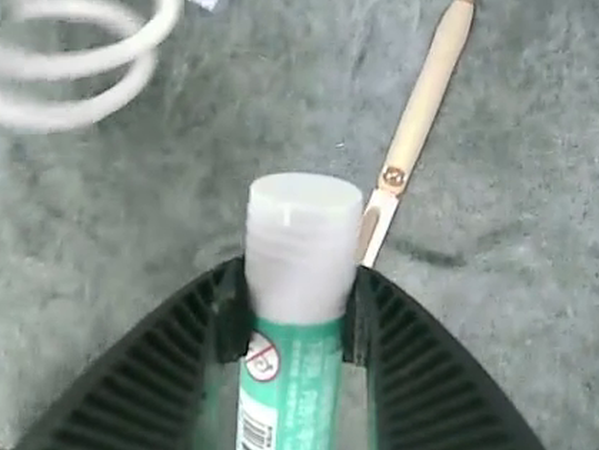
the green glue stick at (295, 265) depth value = 4.6 inches
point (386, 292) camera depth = 4.8 inches
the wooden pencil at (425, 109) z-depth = 9.3 inches
